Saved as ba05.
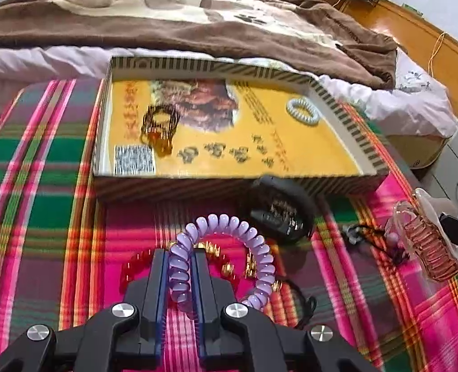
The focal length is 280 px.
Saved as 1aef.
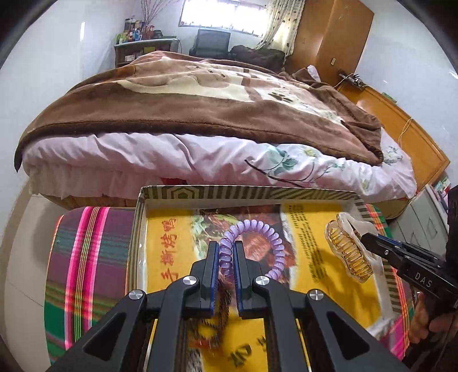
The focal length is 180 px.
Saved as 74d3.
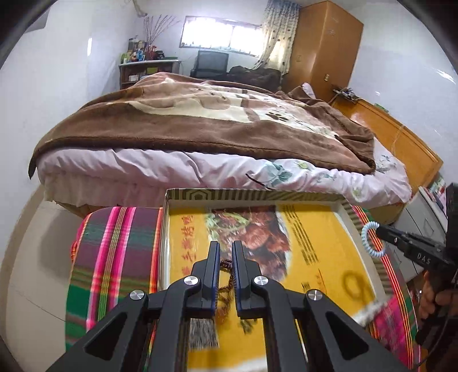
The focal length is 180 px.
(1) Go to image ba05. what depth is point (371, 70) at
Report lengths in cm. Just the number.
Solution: 95.5
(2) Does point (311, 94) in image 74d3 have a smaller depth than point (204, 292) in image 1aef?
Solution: Nope
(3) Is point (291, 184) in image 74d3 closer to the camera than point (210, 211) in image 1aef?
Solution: Nope
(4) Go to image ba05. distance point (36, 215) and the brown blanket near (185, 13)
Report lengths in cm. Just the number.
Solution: 87.0
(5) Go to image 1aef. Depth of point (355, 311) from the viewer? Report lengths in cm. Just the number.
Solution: 14.9
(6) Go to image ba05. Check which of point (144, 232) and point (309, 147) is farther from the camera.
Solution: point (309, 147)
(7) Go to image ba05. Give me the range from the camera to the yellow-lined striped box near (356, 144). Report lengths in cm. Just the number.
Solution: 35.8
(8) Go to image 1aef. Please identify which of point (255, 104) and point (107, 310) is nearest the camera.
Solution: point (107, 310)
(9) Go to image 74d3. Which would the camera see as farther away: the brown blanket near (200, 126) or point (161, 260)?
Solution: brown blanket near (200, 126)
